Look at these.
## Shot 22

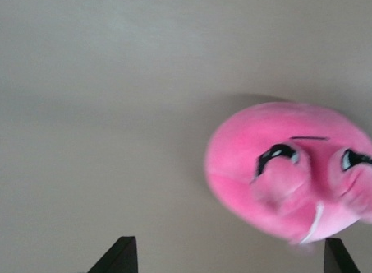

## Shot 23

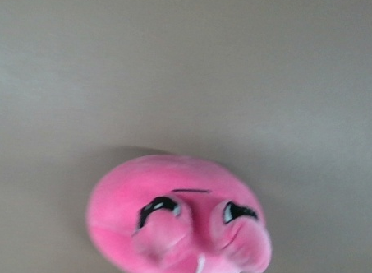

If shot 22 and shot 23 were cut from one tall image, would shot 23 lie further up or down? up
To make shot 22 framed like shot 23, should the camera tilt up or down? up
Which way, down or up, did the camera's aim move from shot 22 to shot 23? up
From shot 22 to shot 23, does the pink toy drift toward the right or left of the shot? left
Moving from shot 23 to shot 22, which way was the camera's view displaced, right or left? left
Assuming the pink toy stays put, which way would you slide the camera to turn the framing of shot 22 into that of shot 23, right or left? right
